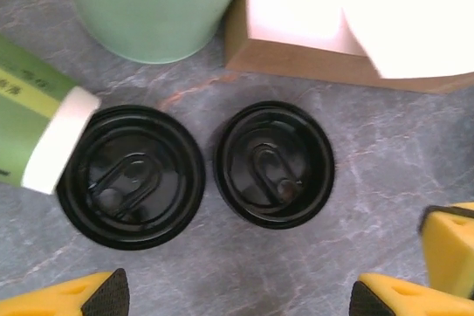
Rotating the picture 90 degrees counterclockwise, which would sit farther right, the black lid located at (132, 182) or the cup?
=> The black lid.
If fog creeps into the image from the bottom edge, which of the black lid or the cup is swallowed first?
=> The black lid.
The arm must reach the black lid, starting from the cup; which direction across the image is that, right or left?
=> Right.
To bring the black lid and the gripper together by moving only the gripper, which way should it go in the camera view: right or left?
=> Left.
